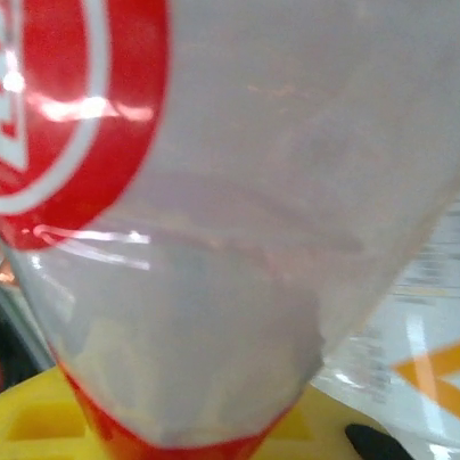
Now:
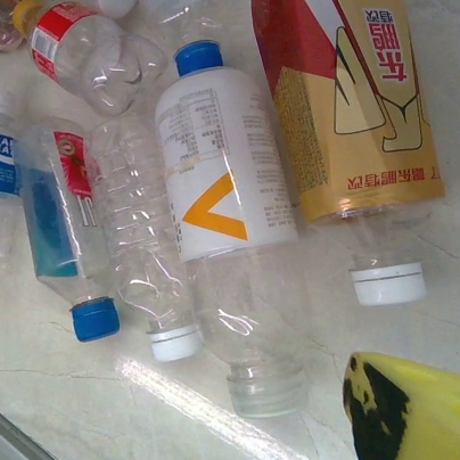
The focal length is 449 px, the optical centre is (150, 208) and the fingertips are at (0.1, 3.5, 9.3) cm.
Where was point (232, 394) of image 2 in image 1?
out of view
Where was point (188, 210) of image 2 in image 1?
[408, 360]
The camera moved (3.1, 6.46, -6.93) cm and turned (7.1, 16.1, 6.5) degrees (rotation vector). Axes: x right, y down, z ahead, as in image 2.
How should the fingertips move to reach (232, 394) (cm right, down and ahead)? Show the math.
Same point in image 1: out of view, so can't triangulate
Depth ≈ 23.6 cm
Right of the camera = (x − centre x) × depth / focal length = (232 − 150) × 23.6 / 449 = 4.3 cm
Down from the camera = (y − centre y) × depth / focal length = (394 − 208) × 23.6 / 449 = 9.8 cm
From the fingertips = (right, down, depth) − fingertips = (4.3, 9.8, 23.6) − (0.1, 3.5, 9.3) = (4.2, 6.3, 14.3) cm
Would closing now pinch that exact spot? no
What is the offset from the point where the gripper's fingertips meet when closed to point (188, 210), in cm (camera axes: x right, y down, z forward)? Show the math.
Same point in image 1: (408, 360)
Lens distortion: small
Corrected for the turn = (408, 360) rotated by (-7.1, -16.1, -6.5) degrees = (284, 381)
Parallax in y = 381 − 210 = 171 px
Pixels from centre = 381 − 208 = 173 px
Depth = (focal length × move down − pixels from centre × move ahead) / parallax = (449 × 6.46 − 173 × (-6.93)) / 171 = (2900.54 − (-1198.89)) / 171 = 4099.43 / 171 = 24.0 cm
Right of the camera = (x − centre x) × depth / focal length = (188 − 150) × 24.0 / 449 = 2.0 cm
Down from the camera = (y − centre y) × depth / focal length = (210 − 208) × 24.0 / 449 = 0.1 cm
From the fingertips = (right, down, depth) − fingertips = (2.0, 0.1, 24.0) − (0.1, 3.5, 9.3) = (1.9, -3.4, 14.7) cm
Would closing now pinch that exact spot? no
